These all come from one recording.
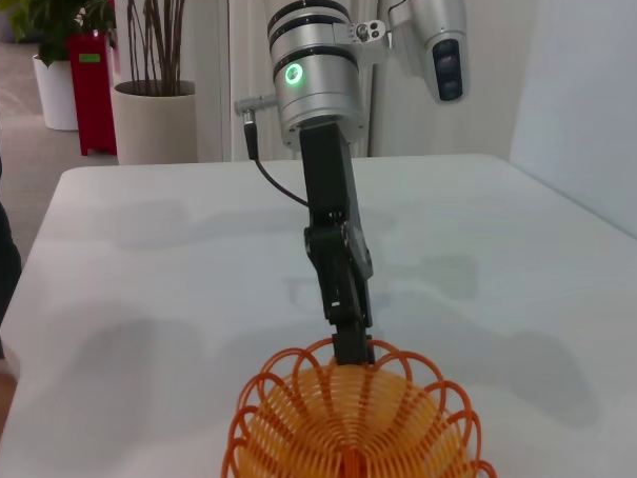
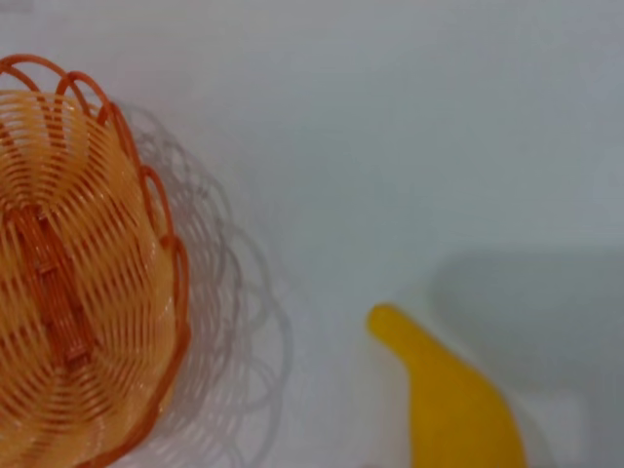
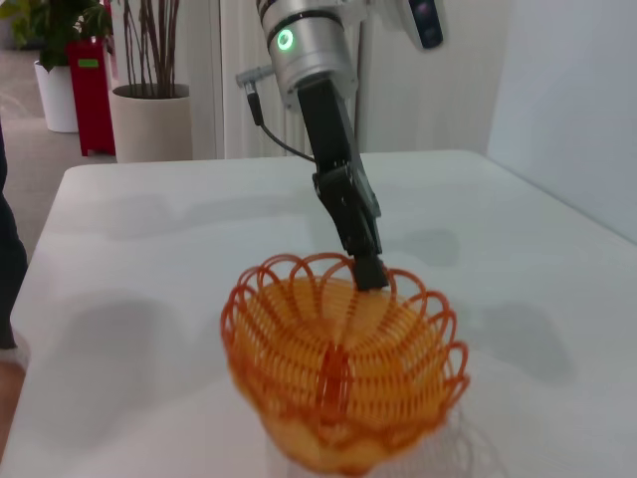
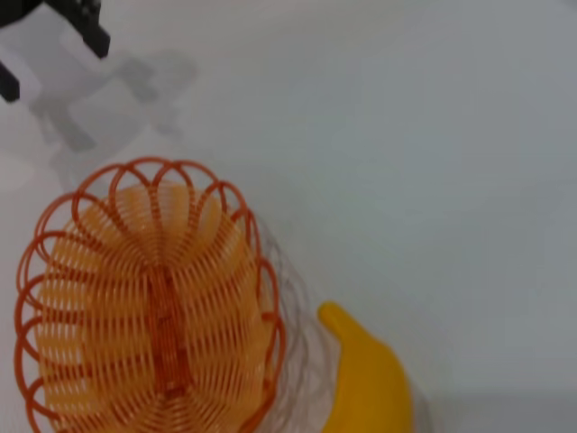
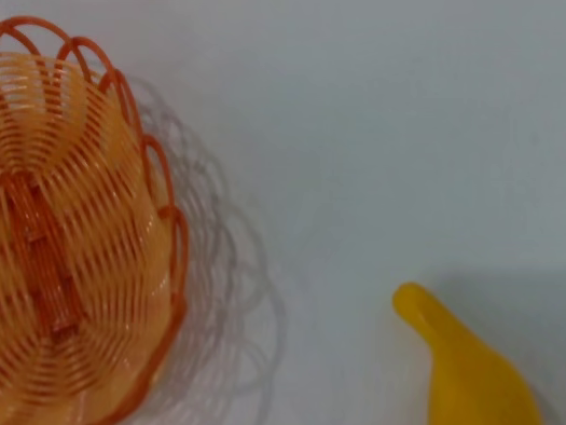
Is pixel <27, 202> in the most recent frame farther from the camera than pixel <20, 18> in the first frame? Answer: No
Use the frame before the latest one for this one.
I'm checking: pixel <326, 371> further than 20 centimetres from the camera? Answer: Yes
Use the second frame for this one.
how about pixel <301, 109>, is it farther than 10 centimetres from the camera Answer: Yes
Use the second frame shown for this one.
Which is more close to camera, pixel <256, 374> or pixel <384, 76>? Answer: Pixel <256, 374>
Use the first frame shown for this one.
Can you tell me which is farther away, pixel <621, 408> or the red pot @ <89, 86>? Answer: The red pot @ <89, 86>
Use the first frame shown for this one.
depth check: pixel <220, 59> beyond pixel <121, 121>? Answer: No
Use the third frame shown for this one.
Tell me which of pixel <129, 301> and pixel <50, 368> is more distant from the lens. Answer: Pixel <129, 301>
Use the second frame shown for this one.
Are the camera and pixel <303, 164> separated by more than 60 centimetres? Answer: No
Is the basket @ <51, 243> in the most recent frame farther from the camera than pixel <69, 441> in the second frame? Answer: Yes
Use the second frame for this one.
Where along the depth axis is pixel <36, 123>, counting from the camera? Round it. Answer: 26 centimetres
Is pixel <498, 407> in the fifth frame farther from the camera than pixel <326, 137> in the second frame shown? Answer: No
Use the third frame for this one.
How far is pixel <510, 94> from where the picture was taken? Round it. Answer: 87 centimetres
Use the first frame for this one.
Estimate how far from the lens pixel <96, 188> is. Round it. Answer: 75 centimetres
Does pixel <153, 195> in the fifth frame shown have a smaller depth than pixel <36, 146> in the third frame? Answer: Yes
